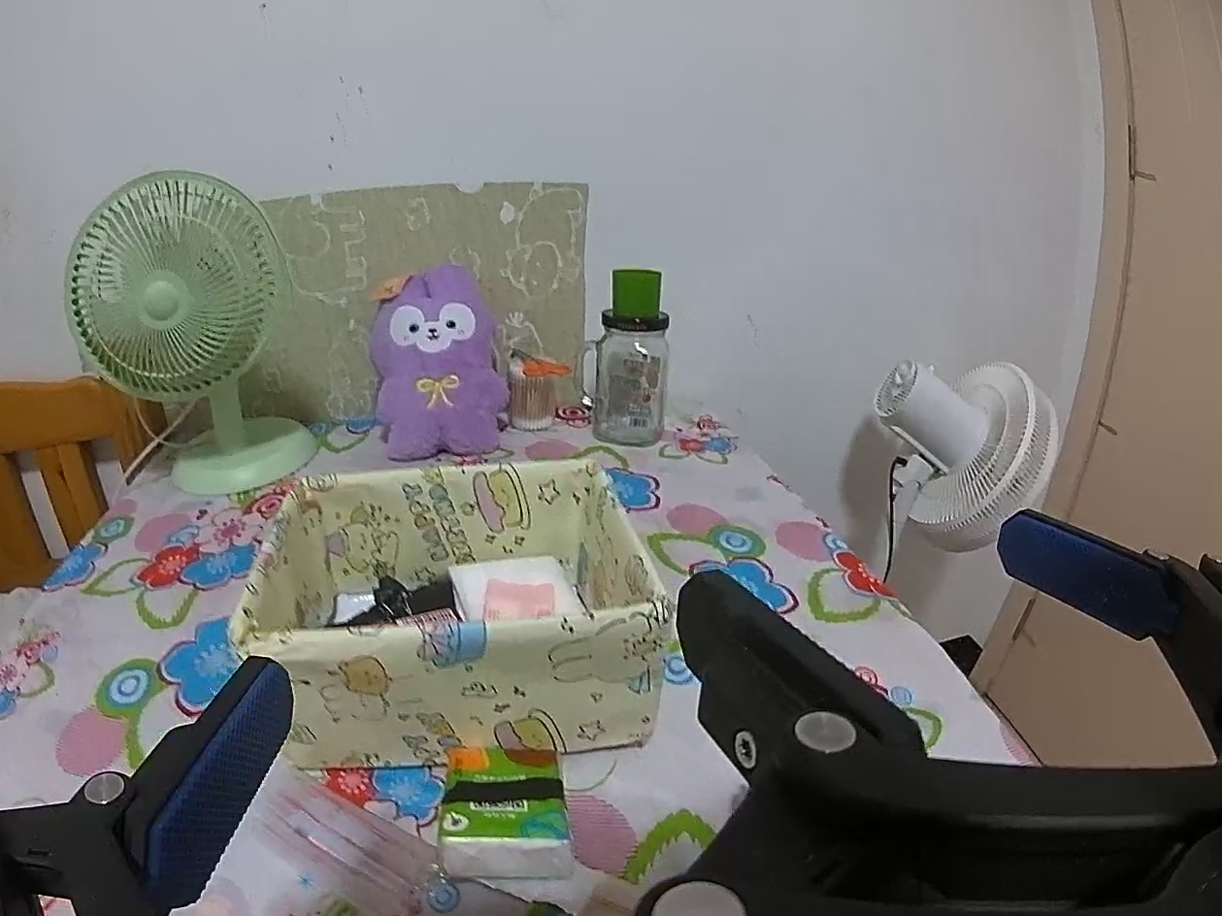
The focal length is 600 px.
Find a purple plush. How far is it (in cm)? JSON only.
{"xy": [438, 373], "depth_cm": 58.9}
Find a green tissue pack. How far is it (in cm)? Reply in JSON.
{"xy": [501, 814], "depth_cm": 21.5}
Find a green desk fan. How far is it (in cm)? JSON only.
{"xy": [181, 319], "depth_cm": 42.5}
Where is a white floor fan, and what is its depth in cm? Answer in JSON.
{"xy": [967, 445], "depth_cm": 64.3}
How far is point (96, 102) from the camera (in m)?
0.466
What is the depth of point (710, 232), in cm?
67.9
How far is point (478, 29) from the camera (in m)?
0.528
